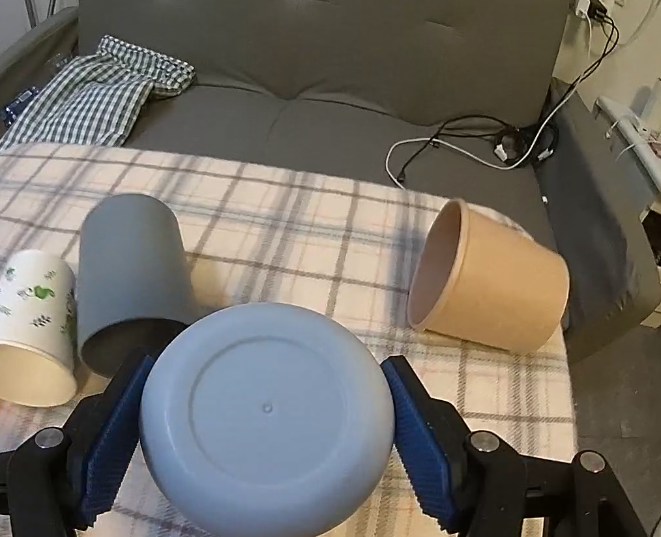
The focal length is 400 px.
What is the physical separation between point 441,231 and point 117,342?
0.228 meters

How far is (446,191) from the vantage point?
0.702m

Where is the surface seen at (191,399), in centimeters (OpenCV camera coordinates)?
(-3.1, 3.1, 8.5)

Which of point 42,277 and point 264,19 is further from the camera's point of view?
point 264,19

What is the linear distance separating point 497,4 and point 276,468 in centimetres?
88.7

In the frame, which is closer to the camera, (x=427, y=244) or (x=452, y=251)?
(x=452, y=251)

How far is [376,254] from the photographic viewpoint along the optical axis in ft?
1.023

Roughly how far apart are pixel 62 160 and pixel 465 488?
0.420 m

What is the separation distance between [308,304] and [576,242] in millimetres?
581

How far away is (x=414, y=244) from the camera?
0.325 meters

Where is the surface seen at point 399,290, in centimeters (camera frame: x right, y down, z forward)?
(5.1, 1.7, 29.4)

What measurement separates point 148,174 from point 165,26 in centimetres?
66.1

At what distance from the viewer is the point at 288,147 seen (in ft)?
2.348

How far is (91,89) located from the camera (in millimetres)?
659

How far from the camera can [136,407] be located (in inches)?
3.47

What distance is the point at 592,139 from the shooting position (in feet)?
2.135

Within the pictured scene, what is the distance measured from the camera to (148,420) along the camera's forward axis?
83 millimetres

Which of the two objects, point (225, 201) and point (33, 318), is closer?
point (33, 318)

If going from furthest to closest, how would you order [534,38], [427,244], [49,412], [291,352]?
[534,38]
[427,244]
[49,412]
[291,352]

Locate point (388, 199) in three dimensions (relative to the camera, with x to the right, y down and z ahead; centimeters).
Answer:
(5.3, -6.1, 35.4)

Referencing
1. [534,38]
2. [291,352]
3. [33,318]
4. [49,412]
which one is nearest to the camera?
[291,352]

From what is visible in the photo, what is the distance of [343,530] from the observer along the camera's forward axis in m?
0.185

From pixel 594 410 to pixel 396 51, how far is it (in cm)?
94.5
